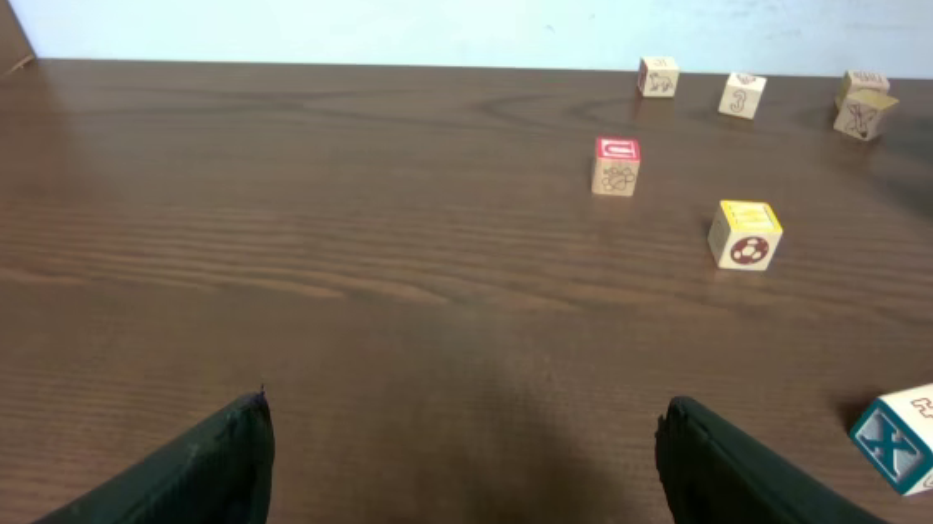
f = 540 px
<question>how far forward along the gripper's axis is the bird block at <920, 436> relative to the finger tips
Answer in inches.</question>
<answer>3.1 inches from the fingertips.</answer>
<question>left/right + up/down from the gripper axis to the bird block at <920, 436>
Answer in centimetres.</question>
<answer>The gripper should go 17.6 centimetres to the right and 8.9 centimetres down.</answer>
